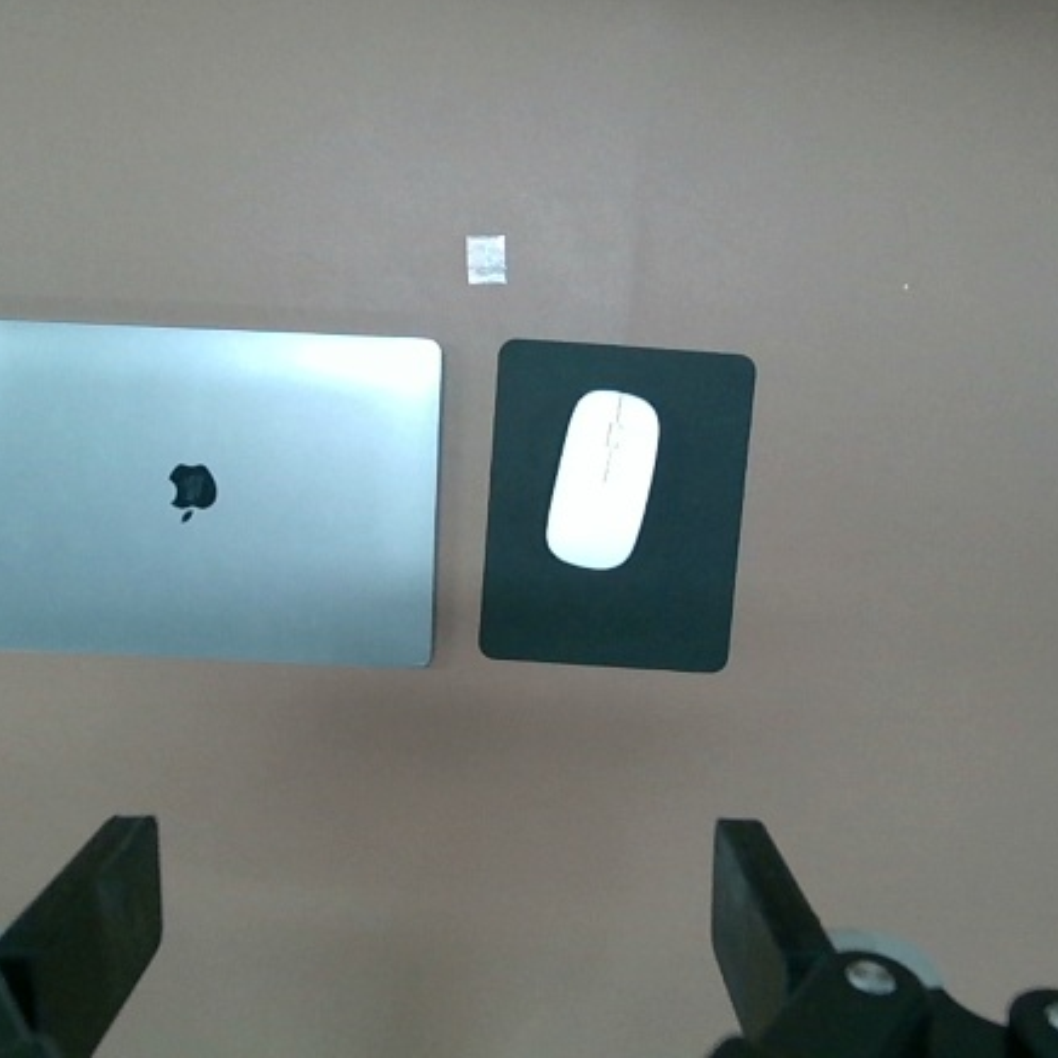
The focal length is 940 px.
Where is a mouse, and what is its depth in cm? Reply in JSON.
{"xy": [605, 481], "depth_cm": 60.6}
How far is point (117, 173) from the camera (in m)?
0.58
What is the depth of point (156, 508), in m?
0.60
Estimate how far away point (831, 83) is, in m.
0.58
